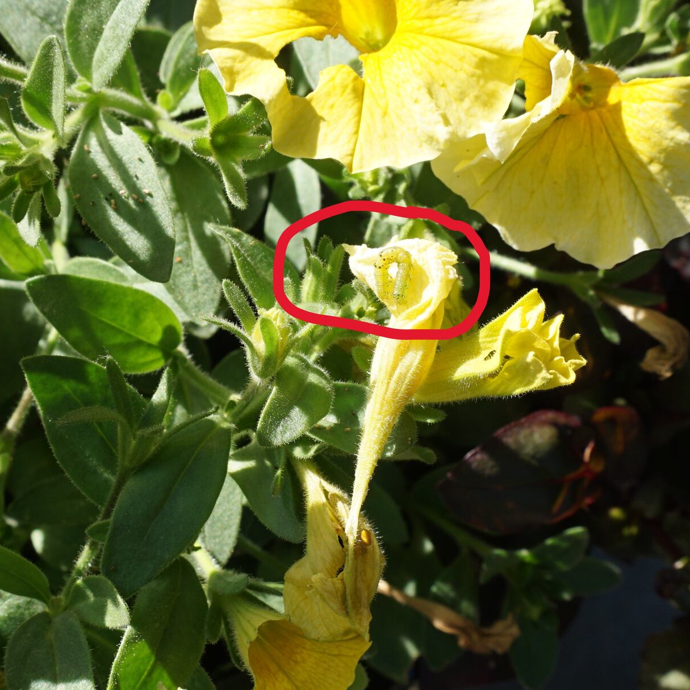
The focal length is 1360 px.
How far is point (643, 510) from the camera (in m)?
0.370
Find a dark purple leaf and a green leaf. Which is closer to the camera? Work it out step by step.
Dark purple leaf: pixel (514, 476), depth ≈ 32.9 cm
Green leaf: pixel (164, 504), depth ≈ 26.0 cm
Compare the depths: 26.0 < 32.9
Closer: green leaf
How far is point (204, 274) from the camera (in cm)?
29.6
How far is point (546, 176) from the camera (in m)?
0.283
